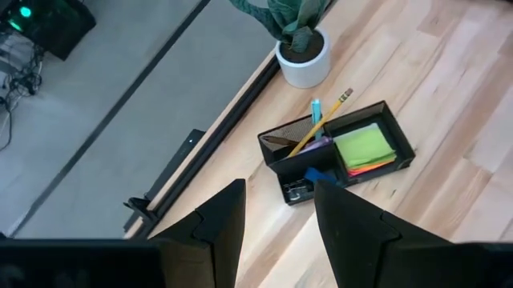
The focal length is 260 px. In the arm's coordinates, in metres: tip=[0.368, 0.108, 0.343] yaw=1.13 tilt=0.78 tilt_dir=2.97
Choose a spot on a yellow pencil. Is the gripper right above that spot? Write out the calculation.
Yellow pencil: at (322, 121)
Going straight down, the gripper lands at: (321, 239)
Gap right in the picture ≈ 0.021 m
Gap up in the picture ≈ 0.155 m
Picture right, in the arm's axes = (cos(yaw), sin(yaw)) = (cos(1.13), sin(1.13)) = (0.427, 0.904)
Picture up, in the arm's axes = (-sin(yaw), cos(yaw)) = (-0.904, 0.427)
Move = gap right × picture right + gap up × picture up = 0.021 × (0.427, 0.904) + 0.155 × (-0.904, 0.427) = (-0.131, 0.085) m
Goal = tip + move = (0.368, 0.108) + (-0.131, 0.085) = (0.237, 0.193) m
Length of the move = √((-0.131)² + 0.085²) = 0.156 m
Lined up (within 0.02 m)? 0.156 ≥ 0.02, so no
